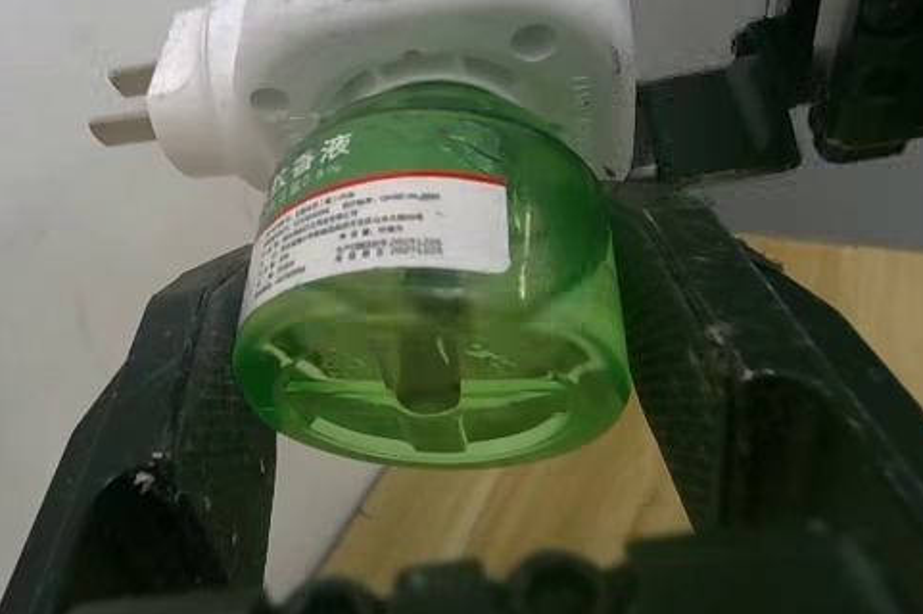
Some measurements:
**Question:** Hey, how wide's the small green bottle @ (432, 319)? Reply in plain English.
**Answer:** My estimate is 3.6 centimeters.

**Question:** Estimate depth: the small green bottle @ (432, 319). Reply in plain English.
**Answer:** It's about 6.6 centimeters away.

